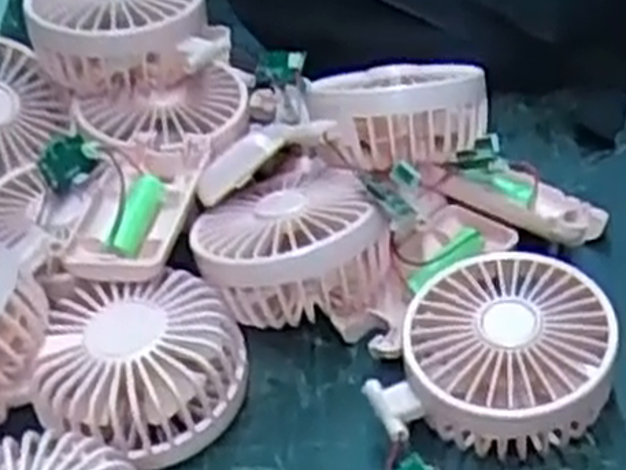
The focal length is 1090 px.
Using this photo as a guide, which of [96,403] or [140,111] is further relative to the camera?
[140,111]

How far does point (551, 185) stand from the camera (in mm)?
547

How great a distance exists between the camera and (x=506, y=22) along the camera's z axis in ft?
1.838

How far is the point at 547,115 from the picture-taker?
0.602m

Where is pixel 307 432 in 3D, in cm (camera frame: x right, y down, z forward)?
(-0.2, 8.4, 47.0)

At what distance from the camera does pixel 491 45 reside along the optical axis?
57.3 centimetres

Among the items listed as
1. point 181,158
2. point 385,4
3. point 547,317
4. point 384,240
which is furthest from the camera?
point 385,4

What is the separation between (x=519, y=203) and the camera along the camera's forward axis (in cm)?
53.1

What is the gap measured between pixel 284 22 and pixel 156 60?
91 millimetres

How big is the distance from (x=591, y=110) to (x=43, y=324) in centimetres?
30.3

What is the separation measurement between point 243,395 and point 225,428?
0.016 m

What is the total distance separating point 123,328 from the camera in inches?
18.28

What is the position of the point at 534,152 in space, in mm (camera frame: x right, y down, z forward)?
(118, -44, 570)

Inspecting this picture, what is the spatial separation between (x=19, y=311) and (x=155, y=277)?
5.7cm

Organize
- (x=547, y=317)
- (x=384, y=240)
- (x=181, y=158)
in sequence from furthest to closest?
(x=181, y=158) > (x=384, y=240) > (x=547, y=317)

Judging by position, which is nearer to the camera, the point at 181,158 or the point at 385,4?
the point at 181,158

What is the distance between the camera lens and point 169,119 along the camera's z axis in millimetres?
575

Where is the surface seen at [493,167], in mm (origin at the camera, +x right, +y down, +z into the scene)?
(88, -33, 526)

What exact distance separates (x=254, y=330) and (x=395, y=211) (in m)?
0.083

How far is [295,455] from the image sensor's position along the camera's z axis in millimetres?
463

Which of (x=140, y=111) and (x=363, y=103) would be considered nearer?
(x=363, y=103)

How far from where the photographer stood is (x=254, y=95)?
628 mm

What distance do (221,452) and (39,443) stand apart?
0.075m
